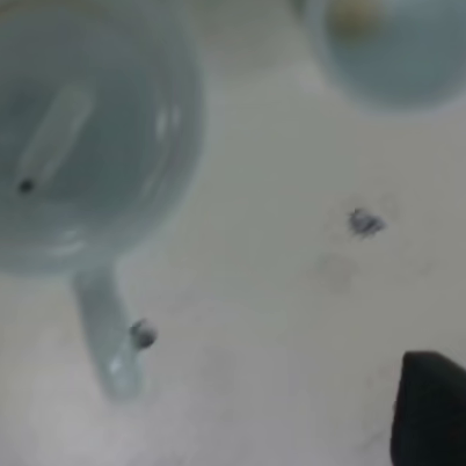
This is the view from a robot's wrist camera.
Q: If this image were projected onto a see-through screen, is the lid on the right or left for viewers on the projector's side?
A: Left
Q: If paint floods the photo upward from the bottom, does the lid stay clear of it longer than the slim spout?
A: Yes
